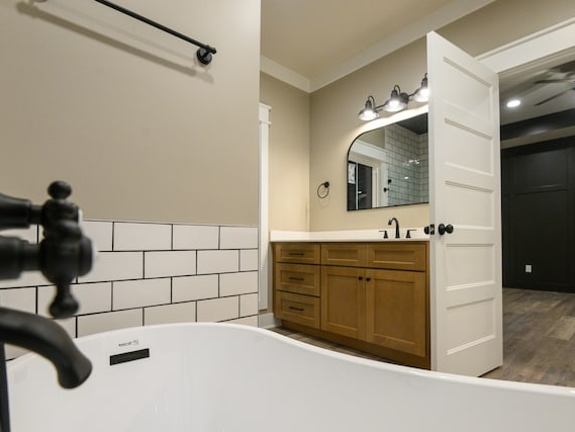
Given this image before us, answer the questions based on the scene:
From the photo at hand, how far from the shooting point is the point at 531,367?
83.3 inches

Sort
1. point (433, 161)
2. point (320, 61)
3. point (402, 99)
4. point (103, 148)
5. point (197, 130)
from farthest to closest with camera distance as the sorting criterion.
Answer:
point (320, 61) → point (402, 99) → point (433, 161) → point (197, 130) → point (103, 148)

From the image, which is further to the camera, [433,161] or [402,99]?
[402,99]

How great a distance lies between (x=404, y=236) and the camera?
2.70 m

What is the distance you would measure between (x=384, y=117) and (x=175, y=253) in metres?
2.42

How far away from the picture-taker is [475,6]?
7.70 feet

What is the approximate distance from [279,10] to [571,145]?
495 centimetres

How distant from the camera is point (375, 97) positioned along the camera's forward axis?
2997 millimetres

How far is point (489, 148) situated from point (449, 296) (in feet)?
3.50

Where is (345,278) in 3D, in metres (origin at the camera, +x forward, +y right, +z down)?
(2.46, 0.43, 0.47)

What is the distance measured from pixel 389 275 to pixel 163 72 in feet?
5.78

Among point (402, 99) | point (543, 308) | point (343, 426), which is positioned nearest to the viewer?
point (343, 426)

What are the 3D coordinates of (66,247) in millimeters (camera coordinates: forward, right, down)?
(231, -158, 22)

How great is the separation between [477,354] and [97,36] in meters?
2.42

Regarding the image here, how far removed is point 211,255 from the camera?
3.92ft

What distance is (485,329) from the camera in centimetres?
207

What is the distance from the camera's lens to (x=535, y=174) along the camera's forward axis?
5.26 meters

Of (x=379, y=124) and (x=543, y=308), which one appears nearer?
(x=379, y=124)

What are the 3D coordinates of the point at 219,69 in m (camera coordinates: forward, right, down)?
(1.27, -0.26, -0.57)

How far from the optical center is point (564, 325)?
3.12 meters

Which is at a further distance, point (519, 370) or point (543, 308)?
point (543, 308)

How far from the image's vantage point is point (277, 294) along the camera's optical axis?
3.02 meters

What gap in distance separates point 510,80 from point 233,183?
222 cm
